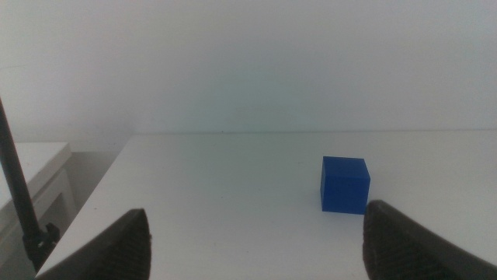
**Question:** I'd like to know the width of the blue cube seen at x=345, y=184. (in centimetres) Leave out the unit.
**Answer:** 5.4

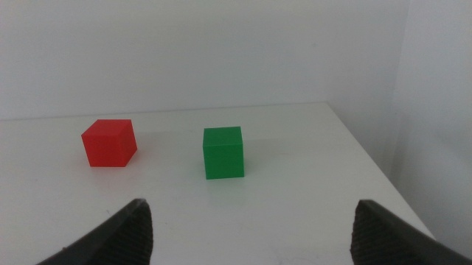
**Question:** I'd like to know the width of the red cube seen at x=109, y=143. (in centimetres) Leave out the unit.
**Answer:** 7.3

